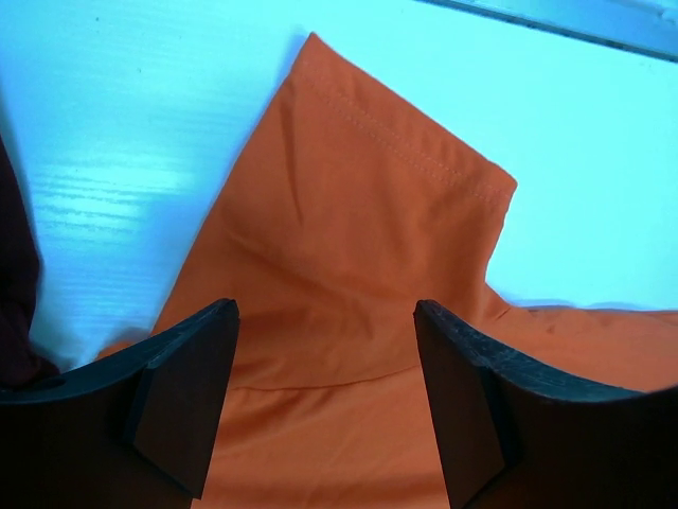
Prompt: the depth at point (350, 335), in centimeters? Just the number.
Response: 21.0

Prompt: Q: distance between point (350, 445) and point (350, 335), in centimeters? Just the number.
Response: 6.0

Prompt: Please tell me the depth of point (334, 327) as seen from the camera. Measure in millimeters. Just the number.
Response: 207

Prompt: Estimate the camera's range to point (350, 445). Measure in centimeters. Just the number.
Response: 21.7

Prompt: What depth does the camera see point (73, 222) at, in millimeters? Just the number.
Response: 173

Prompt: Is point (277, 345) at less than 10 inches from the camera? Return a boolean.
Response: true

